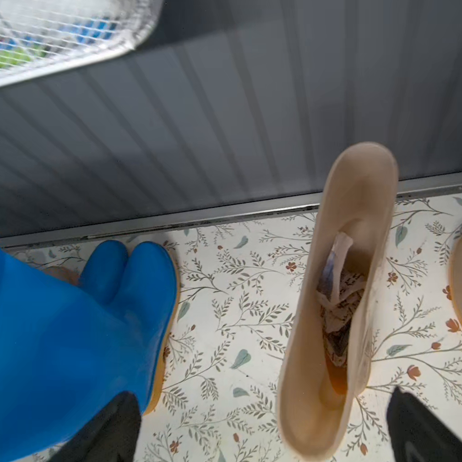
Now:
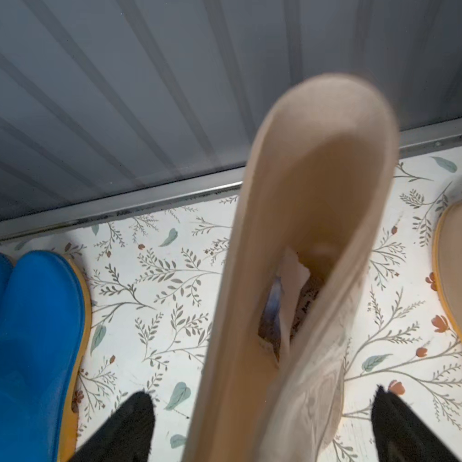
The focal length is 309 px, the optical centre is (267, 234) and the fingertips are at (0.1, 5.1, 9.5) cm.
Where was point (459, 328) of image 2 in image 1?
out of view
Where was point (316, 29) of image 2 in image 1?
[367, 95]
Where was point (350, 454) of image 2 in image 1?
[373, 417]
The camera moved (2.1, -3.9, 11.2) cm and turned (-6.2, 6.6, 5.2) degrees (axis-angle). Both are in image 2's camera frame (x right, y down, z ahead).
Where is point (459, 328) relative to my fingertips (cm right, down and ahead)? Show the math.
In image 1: out of view, so can't triangulate
Depth by eye ~ 29.2 cm
Right of the camera ~ 18.2 cm
Down from the camera ~ 8.3 cm
From the fingertips = (right, down, depth) - fingertips = (18.2, 8.3, 29.2) - (0.1, 5.1, 9.5) = (18.1, 3.2, 19.7) cm
Would the fingertips close on that exact spot? no
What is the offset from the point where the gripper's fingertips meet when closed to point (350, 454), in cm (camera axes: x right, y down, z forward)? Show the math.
In image 1: (373, 417)
Lens distortion: small
With the camera's turn undone = (373, 417) rotated by (6.2, -6.6, -5.2) degrees = (343, 362)
Disparity in y = 362 - 454 = -92 px
Pixels from centre = 362 - 234 = 128 px
Depth = (focal length * move down - pixels from centre * move ahead) / disparity = (309 * (-3.9) - 128 * 11.2) / (-92) = (-1205.1 - 1433.6) / (-92) = -2638.7 / (-92) = 28.7 cm
Right of the camera ~ 7.8 cm
Down from the camera ~ 19.1 cm
From the fingertips = (right, down, depth) - fingertips = (7.8, 19.1, 28.7) - (0.1, 5.1, 9.5) = (7.7, 14.0, 19.2) cm
Would the fingertips close on that exact spot? no
